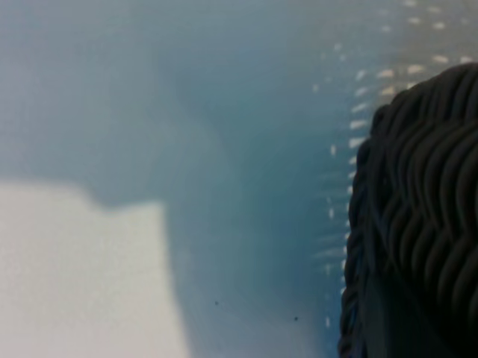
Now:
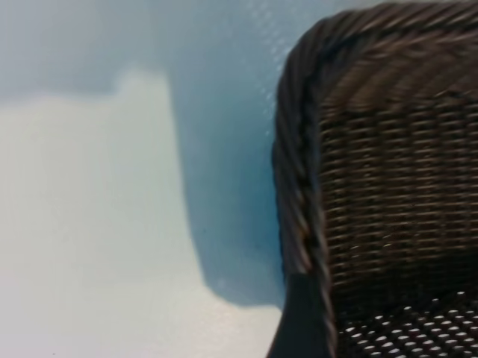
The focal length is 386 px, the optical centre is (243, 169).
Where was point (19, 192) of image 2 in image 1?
out of view
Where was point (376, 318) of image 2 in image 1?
out of view
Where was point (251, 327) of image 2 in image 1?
out of view
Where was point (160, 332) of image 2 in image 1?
out of view
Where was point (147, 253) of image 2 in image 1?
out of view
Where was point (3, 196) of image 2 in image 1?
out of view
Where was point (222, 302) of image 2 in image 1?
out of view
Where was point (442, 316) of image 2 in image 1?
out of view
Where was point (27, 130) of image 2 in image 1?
out of view
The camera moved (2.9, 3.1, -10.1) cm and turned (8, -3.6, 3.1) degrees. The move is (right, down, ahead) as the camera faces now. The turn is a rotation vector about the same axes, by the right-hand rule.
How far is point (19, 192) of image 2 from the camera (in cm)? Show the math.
In image 1: out of view, so can't triangulate
Depth ≈ 16.8 cm
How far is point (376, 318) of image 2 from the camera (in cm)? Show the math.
In image 1: out of view, so can't triangulate
Depth ≈ 22.2 cm
